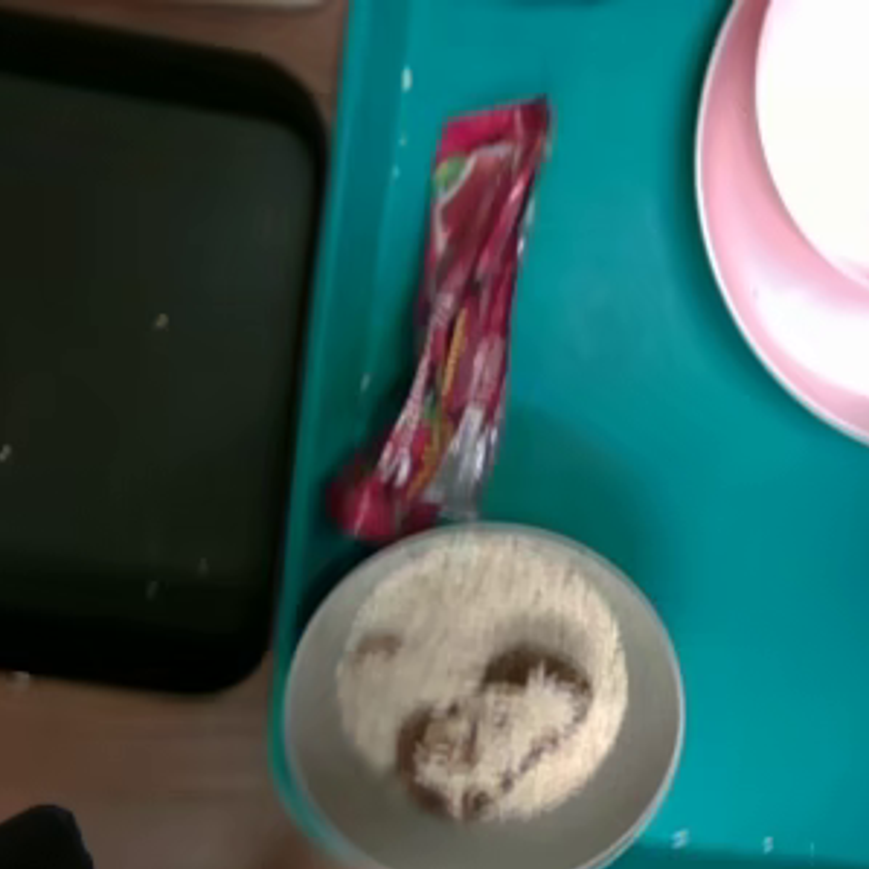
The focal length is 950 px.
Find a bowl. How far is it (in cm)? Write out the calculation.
Pixel: (492, 861)
Edge pixels: (283, 713), (681, 713)
Span in pixels = 681 − 283 = 398 px
Actual span ≈ 12.2 cm
Depth = focal length × actual span ÷ span in pixels = 950 × 12.2 ÷ 398 = 29.1 cm
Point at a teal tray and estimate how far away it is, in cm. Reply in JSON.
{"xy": [841, 565], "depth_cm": 33.3}
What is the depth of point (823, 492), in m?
0.328
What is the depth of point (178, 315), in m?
0.300
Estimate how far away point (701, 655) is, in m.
0.335
